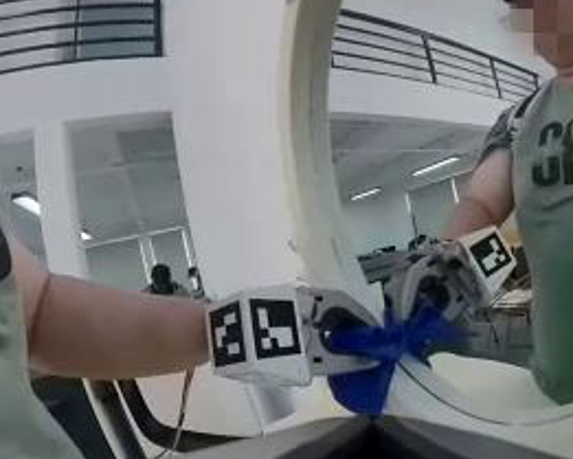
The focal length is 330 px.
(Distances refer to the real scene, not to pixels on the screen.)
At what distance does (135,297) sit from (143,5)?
11.078 ft

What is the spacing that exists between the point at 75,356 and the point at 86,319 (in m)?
0.046

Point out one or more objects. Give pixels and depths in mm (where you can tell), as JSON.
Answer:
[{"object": "mirror", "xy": [543, 130]}, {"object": "cloth", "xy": [372, 343], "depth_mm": 340}]

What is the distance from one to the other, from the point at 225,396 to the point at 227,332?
66.0 centimetres

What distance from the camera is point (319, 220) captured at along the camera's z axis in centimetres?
49.2

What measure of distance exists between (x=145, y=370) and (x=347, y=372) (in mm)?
230

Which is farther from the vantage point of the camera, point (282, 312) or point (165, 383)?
point (165, 383)

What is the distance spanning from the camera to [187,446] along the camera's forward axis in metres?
0.709

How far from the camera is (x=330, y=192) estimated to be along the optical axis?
1.643 ft

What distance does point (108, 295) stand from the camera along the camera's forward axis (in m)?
0.360

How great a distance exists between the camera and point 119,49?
2688 mm

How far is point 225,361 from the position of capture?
273 mm

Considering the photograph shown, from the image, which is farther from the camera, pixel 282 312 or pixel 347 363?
pixel 347 363

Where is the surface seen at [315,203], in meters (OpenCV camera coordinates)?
(0.042, -0.040, 0.496)

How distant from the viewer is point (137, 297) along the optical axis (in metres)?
0.367

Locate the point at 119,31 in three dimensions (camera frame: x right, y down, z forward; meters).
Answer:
(-1.528, -1.712, 2.700)

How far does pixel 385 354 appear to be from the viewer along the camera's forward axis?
33.1cm
